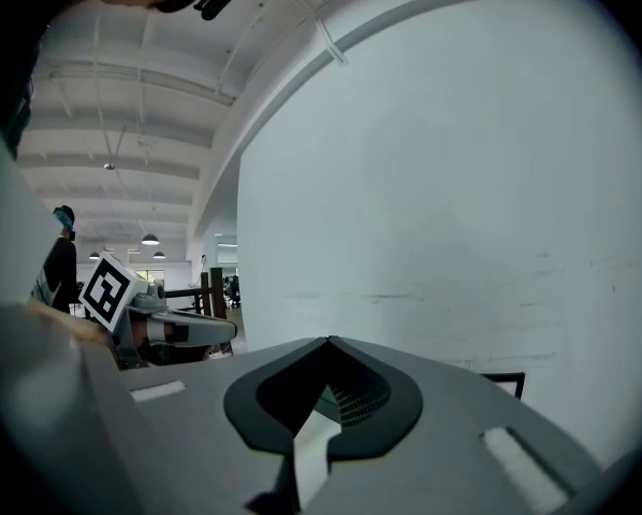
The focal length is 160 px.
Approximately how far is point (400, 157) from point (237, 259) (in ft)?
3.54

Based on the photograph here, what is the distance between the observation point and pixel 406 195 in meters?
0.33

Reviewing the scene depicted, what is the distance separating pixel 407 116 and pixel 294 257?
0.57 metres

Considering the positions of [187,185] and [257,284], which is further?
[187,185]

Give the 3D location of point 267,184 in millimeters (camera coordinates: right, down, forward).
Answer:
(-273, -372, 776)

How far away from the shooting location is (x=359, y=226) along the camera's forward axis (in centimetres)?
42.2

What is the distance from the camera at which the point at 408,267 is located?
1.092 feet

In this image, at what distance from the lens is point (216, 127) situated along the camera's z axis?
2.19 metres

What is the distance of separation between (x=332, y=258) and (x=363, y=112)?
474 millimetres

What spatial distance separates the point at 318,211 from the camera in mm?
526

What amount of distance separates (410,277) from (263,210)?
2.412ft

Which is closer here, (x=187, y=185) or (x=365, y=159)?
(x=365, y=159)

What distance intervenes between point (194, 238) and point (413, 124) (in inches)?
190.28

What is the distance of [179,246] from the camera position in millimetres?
5055

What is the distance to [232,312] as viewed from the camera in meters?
5.10

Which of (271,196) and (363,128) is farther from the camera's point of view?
(271,196)

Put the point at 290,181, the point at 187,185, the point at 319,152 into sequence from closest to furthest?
the point at 319,152, the point at 290,181, the point at 187,185

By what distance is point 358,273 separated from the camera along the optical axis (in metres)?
0.42

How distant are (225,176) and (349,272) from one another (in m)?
1.69

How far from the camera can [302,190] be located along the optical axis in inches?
23.04

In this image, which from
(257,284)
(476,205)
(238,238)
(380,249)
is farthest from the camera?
(238,238)

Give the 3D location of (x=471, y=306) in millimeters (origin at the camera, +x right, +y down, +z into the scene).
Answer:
(296, 97, 238)

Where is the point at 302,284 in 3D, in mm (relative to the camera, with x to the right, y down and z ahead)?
(-68, 96, 578)
